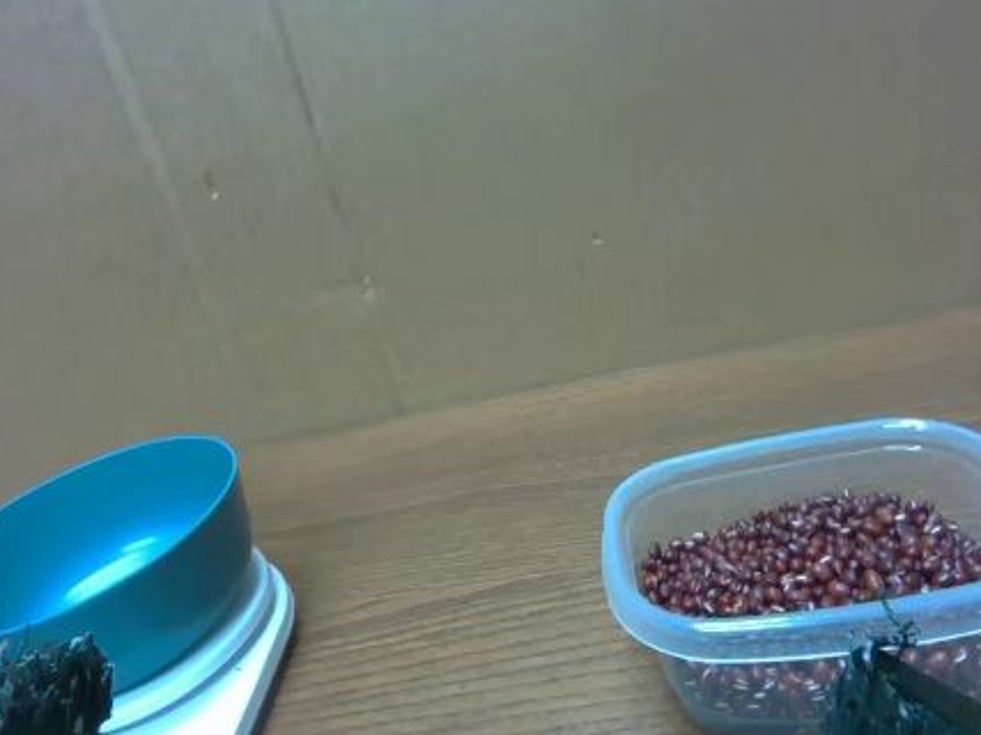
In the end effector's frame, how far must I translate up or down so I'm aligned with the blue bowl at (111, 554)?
down: 19.4 centimeters
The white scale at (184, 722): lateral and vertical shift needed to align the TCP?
left: 13.8 centimeters; down: 20.6 centimeters
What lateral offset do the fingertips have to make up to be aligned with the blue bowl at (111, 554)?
left: 22.2 centimeters
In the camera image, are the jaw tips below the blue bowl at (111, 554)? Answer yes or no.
yes
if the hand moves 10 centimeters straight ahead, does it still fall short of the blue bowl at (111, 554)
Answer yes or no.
yes
